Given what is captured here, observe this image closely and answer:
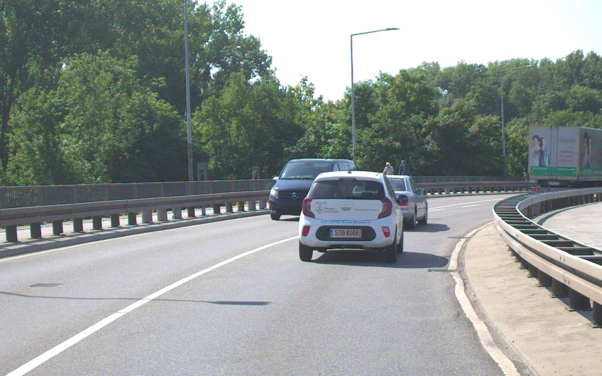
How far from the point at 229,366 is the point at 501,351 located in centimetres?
230

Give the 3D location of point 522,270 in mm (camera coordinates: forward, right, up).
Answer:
(17184, 3051, -1132)

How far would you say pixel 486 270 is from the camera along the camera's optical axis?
1786cm

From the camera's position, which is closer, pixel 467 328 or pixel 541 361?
pixel 541 361

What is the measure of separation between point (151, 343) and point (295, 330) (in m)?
1.53

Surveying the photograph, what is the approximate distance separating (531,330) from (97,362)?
3.99m

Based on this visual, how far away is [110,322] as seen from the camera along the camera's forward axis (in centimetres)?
1204

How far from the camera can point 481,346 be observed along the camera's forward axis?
10.6 meters

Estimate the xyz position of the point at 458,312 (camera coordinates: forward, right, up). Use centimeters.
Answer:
(1311, 165, -130)

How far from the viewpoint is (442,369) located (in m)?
9.43

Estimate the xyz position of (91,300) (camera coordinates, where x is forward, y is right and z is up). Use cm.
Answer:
(1425, -240, -128)

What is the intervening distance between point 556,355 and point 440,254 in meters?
12.4

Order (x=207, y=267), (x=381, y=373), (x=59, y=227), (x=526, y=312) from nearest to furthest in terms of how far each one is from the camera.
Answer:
(x=381, y=373) → (x=526, y=312) → (x=207, y=267) → (x=59, y=227)

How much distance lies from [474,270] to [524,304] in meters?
5.56

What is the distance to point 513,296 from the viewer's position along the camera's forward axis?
46.4 feet

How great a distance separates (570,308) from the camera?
12.4m

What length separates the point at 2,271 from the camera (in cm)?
1779

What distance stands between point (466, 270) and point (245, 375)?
10.1m

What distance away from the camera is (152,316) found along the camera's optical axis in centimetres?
1256

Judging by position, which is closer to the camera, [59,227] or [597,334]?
[597,334]

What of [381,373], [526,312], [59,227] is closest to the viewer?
[381,373]

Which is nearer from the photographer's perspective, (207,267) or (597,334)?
(597,334)

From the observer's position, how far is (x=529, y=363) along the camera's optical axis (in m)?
9.66
